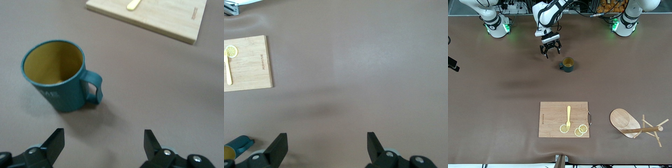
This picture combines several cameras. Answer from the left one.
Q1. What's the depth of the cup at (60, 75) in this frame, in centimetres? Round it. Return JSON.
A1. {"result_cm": 27}

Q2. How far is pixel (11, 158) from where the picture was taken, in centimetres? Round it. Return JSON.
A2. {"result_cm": 10}

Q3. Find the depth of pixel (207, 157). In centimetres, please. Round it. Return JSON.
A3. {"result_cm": 21}

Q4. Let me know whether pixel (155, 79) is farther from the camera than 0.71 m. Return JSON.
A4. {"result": false}

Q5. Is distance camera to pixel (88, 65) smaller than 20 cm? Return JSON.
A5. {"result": false}

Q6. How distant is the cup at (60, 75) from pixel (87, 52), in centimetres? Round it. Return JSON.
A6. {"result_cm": 9}

